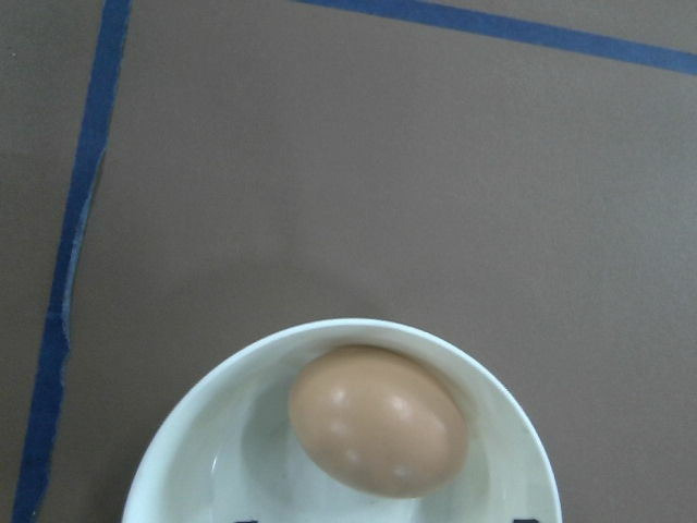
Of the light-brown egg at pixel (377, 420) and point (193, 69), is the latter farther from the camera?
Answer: Yes
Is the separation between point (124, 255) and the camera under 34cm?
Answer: Yes
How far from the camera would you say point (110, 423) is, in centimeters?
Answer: 17.5
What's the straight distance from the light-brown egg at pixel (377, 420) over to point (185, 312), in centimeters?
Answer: 8.0
